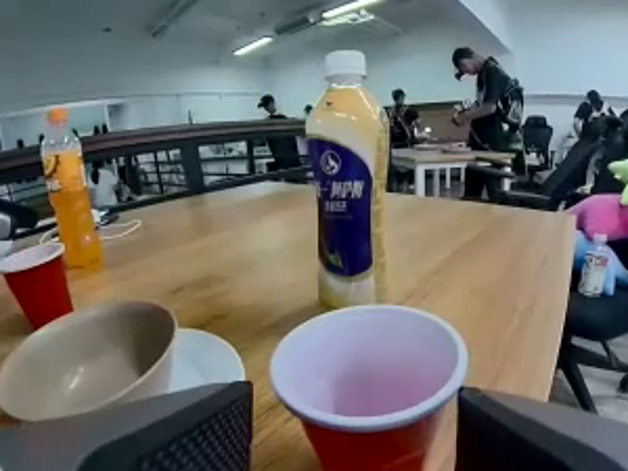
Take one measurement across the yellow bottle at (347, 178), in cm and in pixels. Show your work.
Actual size ≈ 5.5 cm
Edge pixels: (313, 181), (386, 175)
Size in pixels = √((386 - 313)² + (181 - 175)²) = 73 px
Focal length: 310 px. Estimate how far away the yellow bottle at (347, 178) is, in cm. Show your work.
Depth = focal length × actual size / size in pixels = 310 × 5.5 / 73 = 23.4 cm
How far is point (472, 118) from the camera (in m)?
2.400
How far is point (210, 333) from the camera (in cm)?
26.2
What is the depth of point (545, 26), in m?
3.801
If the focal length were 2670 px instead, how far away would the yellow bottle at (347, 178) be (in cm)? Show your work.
Depth = focal length × actual size / size in pixels = 2670 × 5.5 / 73 = 201.2 cm
